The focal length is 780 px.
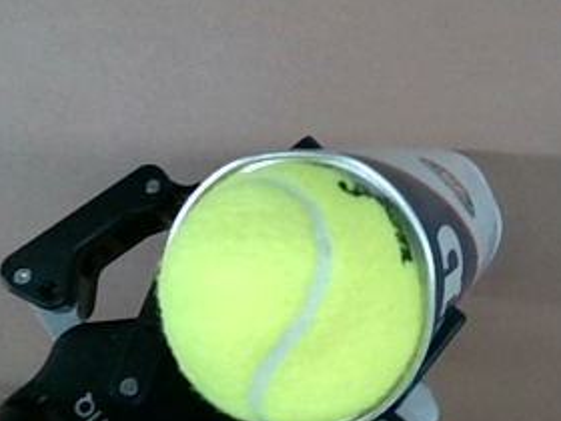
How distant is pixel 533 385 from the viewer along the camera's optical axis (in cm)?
38.3

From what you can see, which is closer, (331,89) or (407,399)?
(407,399)

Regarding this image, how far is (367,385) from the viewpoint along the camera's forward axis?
7.11 inches

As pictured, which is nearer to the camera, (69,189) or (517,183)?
(517,183)

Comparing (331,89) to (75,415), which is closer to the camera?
(75,415)

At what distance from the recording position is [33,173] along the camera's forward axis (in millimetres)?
462

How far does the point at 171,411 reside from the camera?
222mm

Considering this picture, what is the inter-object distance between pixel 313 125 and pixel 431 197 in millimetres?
193

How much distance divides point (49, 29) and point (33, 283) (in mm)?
241

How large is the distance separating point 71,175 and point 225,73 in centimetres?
10.8

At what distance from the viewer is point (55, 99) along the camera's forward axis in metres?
0.45

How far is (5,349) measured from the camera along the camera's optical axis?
481 mm

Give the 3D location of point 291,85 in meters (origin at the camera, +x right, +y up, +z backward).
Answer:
(0.007, 0.065, -0.406)

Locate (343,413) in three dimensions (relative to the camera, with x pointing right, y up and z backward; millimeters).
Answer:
(15, -48, -181)

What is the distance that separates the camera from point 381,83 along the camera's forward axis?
390 mm

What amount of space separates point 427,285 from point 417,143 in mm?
214

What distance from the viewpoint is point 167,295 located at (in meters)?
0.19
